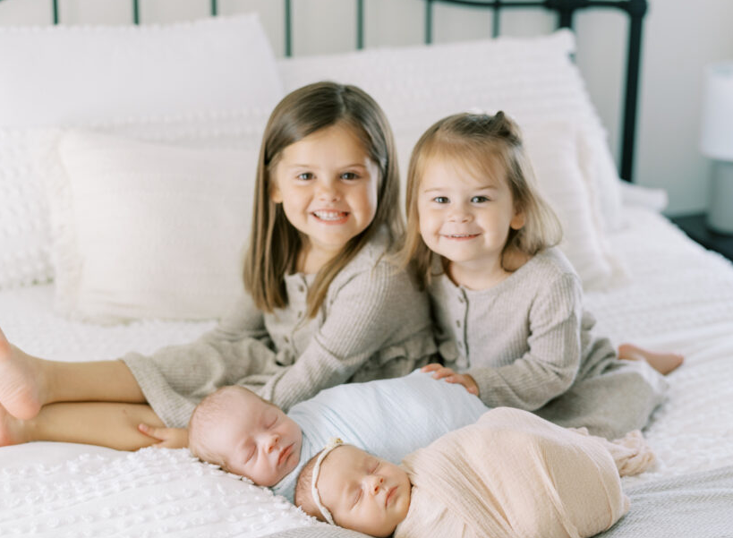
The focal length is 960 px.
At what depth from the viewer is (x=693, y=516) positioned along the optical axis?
112cm

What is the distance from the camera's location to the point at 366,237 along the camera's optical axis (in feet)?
5.21

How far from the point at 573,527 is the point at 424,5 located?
174 cm

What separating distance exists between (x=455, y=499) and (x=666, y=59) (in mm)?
2065

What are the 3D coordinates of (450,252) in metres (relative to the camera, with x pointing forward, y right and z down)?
(1.45, 0.13, -0.02)

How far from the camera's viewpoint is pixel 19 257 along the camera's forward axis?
1866mm

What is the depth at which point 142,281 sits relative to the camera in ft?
5.83

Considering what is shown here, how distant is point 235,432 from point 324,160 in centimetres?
47

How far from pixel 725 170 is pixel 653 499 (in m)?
1.54

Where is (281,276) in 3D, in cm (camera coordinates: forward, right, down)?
(165, -15, 1)

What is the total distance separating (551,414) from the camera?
1.53 meters

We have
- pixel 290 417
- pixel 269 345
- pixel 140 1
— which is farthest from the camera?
pixel 140 1

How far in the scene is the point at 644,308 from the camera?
73.6 inches

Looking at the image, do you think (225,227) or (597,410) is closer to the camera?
(597,410)

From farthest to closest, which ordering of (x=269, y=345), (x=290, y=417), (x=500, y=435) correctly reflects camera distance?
(x=269, y=345) → (x=290, y=417) → (x=500, y=435)

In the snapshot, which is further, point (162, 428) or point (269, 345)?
point (269, 345)

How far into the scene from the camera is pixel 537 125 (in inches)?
81.8

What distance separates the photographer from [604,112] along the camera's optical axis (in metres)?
2.78

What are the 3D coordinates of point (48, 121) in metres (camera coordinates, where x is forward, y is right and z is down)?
(1.88, -0.62, -0.29)

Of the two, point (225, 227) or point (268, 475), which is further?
point (225, 227)

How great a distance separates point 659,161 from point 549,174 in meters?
1.04

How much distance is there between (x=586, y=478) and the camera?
1110mm

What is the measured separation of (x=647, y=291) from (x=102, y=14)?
4.52 ft
